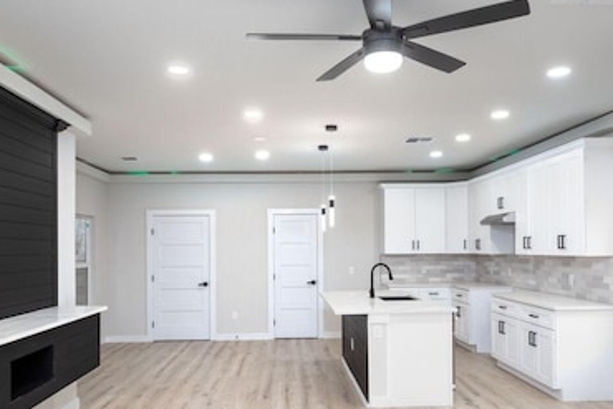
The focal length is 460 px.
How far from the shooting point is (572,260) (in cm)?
511

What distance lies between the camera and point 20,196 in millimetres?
3426

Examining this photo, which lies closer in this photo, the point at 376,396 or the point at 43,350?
the point at 43,350

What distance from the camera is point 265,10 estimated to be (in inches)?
97.7

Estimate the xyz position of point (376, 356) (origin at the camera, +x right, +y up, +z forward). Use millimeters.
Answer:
(654, -1431, 4185)

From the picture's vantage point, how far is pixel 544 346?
4522mm

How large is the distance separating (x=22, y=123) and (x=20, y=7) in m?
1.35

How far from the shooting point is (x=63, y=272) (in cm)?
398

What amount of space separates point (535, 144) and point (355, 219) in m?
2.82

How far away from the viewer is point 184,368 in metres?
5.55

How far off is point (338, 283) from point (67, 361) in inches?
186

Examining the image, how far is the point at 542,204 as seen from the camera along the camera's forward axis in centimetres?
520

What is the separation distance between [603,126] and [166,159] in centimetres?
501

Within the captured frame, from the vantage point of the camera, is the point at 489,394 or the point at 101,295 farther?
the point at 101,295

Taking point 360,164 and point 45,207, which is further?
point 360,164

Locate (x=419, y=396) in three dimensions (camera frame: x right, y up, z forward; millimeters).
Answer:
(1060, -1807, 4176)

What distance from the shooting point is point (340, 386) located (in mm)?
4789

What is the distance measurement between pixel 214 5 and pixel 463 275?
20.4 ft

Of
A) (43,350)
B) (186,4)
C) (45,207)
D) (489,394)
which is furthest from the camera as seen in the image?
(489,394)

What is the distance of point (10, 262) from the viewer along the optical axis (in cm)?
324

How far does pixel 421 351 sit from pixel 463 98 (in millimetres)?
2293

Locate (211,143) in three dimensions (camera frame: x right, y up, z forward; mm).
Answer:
(-1093, 679, 5309)

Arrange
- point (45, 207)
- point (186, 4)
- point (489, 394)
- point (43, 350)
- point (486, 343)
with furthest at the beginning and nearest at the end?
1. point (486, 343)
2. point (489, 394)
3. point (45, 207)
4. point (43, 350)
5. point (186, 4)
